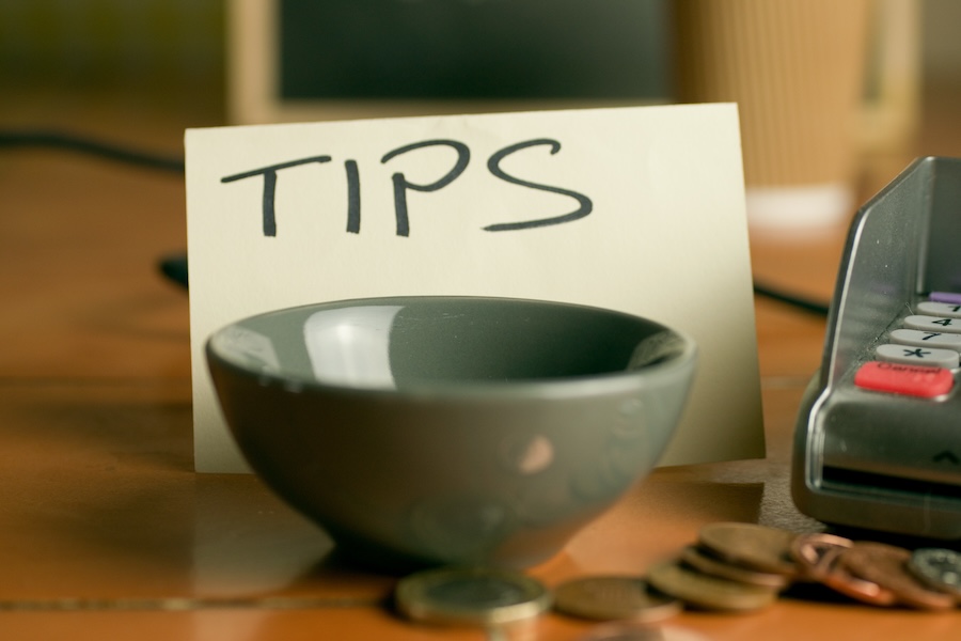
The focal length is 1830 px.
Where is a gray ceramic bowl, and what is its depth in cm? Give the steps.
Pixel: (450, 421)
Opposite edges: (223, 412), (676, 421)
Size in pixels = √((676 − 223)² + (421 − 412)²) = 453 px
Actual size ≈ 7.4 cm
Depth = focal length × actual size / size in pixels = 1830 × 7.4 / 453 = 29.9 cm
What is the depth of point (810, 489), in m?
0.332
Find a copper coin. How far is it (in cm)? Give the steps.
Pixel: (709, 589)
Opposite edges: (647, 575), (772, 603)
Size in pixels = √((772 − 647)² + (603 − 575)²) = 128 px
Actual size ≈ 2.2 cm
Depth = focal length × actual size / size in pixels = 1830 × 2.2 / 128 = 31.5 cm
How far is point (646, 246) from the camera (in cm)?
40.3
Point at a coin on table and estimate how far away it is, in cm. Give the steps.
Pixel: (471, 596)
Opposite edges: (394, 595), (550, 597)
Size in pixels = √((550 − 394)² + (597 − 595)²) = 156 px
Actual size ≈ 2.6 cm
Depth = focal length × actual size / size in pixels = 1830 × 2.6 / 156 = 30.5 cm
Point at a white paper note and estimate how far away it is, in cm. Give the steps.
Pixel: (485, 232)
Opposite edges: (190, 215), (745, 253)
Size in pixels = √((745 − 190)² + (253 − 215)²) = 556 px
Actual size ≈ 12.3 cm
Depth = focal length × actual size / size in pixels = 1830 × 12.3 / 556 = 40.5 cm
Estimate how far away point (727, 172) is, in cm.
40.6
